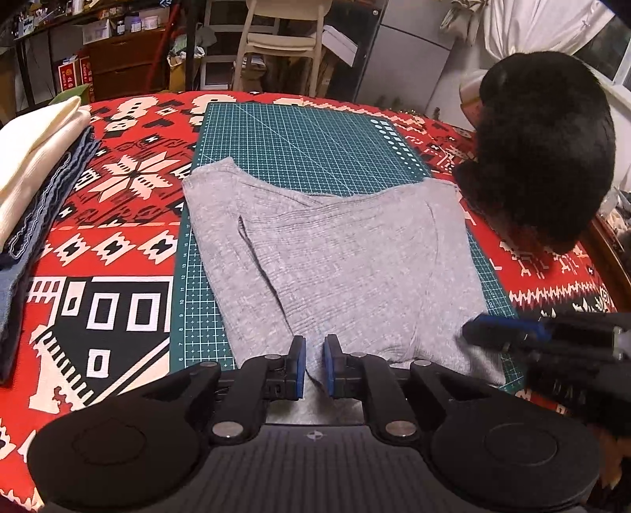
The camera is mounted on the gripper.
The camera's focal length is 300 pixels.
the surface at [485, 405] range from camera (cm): 6
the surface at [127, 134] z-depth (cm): 29
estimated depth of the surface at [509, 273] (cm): 28
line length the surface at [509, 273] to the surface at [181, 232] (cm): 33
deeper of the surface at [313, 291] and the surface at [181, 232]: surface at [181, 232]
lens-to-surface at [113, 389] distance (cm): 14
